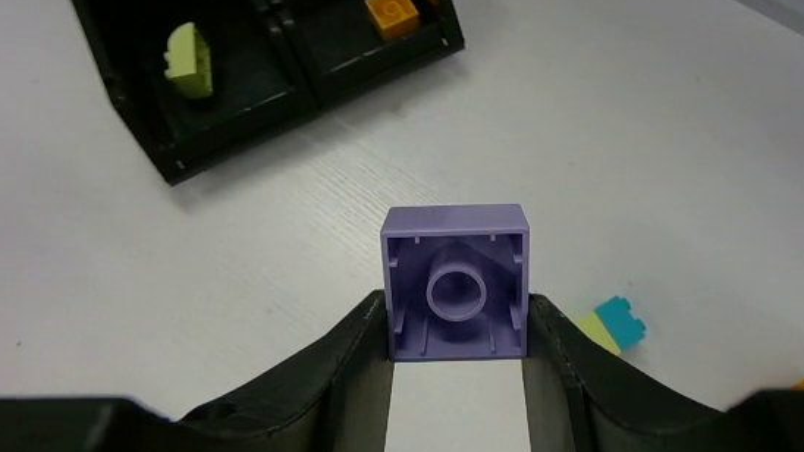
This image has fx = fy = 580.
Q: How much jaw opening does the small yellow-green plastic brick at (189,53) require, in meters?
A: 0.033 meters
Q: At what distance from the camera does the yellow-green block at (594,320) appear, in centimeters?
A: 36.6 centimeters
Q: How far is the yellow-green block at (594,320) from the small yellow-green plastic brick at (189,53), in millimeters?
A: 351 millimeters
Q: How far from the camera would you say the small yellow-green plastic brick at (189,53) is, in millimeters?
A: 431 millimeters
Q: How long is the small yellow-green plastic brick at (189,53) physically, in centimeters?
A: 5.7 centimeters
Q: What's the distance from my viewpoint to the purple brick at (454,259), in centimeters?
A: 13.1 centimeters
